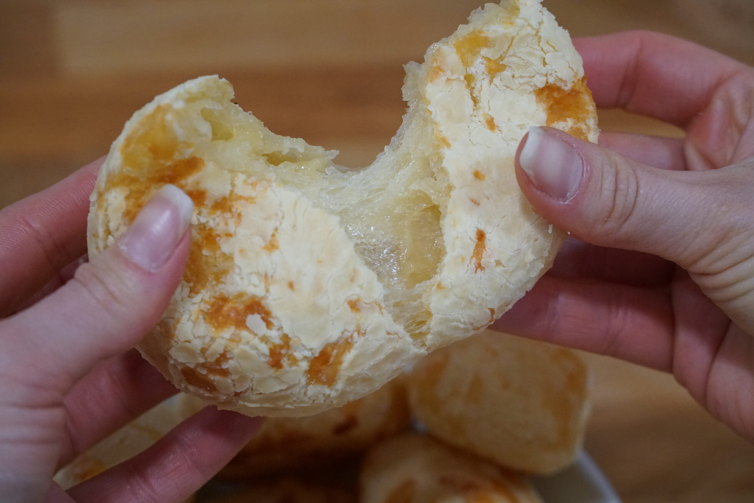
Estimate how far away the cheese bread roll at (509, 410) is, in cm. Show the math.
Edges: (408, 401), (589, 401)
True size ≈ 6.2 cm
Size in the image = 589 − 408 = 181 px
Focal length ≈ 2320 px
Distance = focal length × true size ÷ size in the image = 2320 × 6.2 ÷ 181 = 79.5 cm
